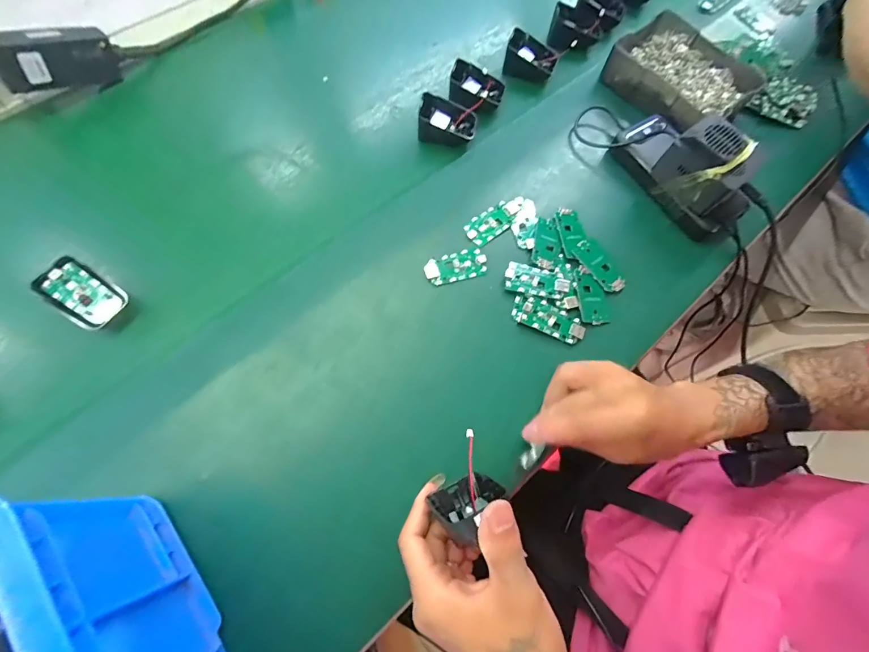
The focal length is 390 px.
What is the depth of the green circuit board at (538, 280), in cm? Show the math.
Endpoints: (504, 274), (573, 289)
Physical size ≈ 7.2 cm
Size in the image = sqrt((573 - 504)^2 + (289 - 274)^2) = 71 px
Depth = focal length * physical size / size in the image = 390 * 7.2 / 71 = 39.5 cm
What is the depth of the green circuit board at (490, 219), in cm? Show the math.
Endpoints: (468, 238), (524, 199)
Physical size ≈ 7.5 cm
Size in the image = sqrt((524 - 468)^2 + (238 - 199)^2) = 68 px
Depth = focal length * physical size / size in the image = 390 * 7.5 / 68 = 43.0 cm
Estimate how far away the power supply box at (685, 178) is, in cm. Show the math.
Endpoints: (625, 128), (728, 231)
Physical size ≈ 15.7 cm
Size in the image = sqrt((728 - 625)^2 + (231 - 128)^2) = 146 px
Depth = focal length * physical size / size in the image = 390 * 15.7 / 146 = 41.9 cm
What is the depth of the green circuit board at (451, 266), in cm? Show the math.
Endpoints: (424, 274), (486, 259)
Physical size ≈ 6.6 cm
Size in the image = sqrt((486 - 424)^2 + (274 - 259)^2) = 64 px
Depth = focal length * physical size / size in the image = 390 * 6.6 / 64 = 40.2 cm
